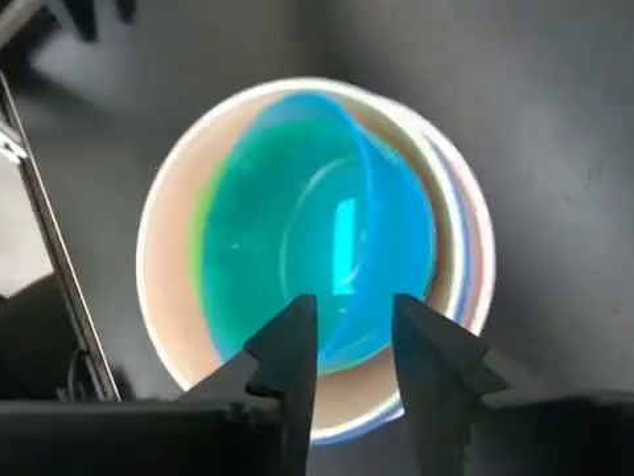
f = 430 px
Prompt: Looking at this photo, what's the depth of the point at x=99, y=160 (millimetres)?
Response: 429 mm

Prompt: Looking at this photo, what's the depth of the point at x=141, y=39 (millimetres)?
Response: 415 mm

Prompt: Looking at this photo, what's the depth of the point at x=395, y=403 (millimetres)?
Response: 182 mm

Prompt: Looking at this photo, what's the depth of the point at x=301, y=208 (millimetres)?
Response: 243 mm

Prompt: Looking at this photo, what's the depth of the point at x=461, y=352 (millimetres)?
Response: 72 mm

